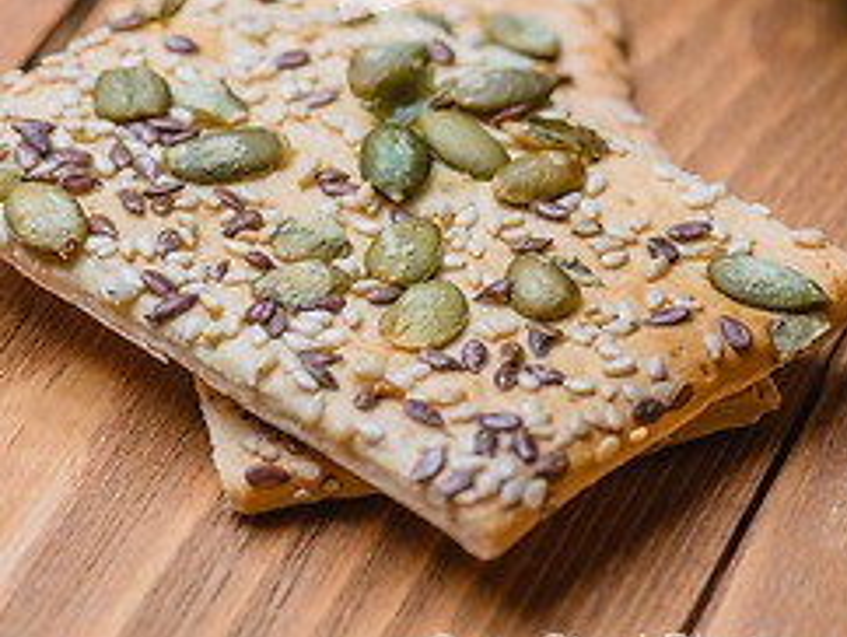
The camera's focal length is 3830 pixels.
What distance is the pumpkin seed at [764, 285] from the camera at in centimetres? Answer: 37.4
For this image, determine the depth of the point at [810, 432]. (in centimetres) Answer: 37.6
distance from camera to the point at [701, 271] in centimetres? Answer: 37.7
